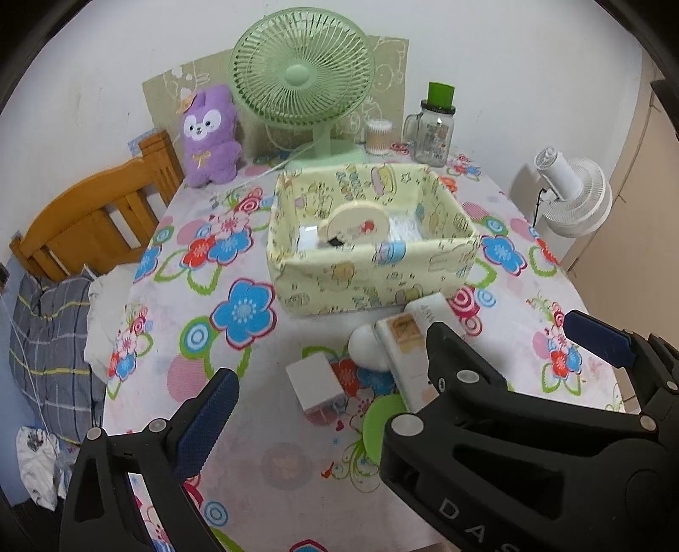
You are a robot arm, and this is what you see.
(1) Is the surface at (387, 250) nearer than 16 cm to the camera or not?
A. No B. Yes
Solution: A.
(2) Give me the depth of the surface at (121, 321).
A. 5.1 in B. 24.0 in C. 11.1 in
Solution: C.
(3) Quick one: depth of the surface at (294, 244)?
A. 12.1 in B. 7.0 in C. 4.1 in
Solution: A.
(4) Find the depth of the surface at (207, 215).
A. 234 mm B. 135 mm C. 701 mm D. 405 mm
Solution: D.
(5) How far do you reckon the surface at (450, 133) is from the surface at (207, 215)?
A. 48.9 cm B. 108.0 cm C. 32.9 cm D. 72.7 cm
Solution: A.
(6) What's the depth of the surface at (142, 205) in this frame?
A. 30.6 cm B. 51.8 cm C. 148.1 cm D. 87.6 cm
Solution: B.
